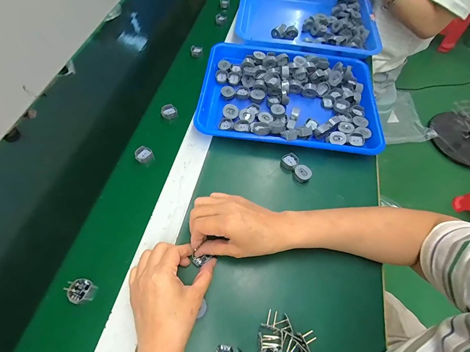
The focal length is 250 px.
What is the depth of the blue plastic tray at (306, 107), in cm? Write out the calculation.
Endpoints: (198, 99), (381, 123)
Physical size ≈ 35.6 cm
Apparent size = sqrt((381 - 198)^2 + (123 - 99)^2) = 185 px
Depth = focal length * physical size / apparent size = 250 * 35.6 / 185 = 48.1 cm
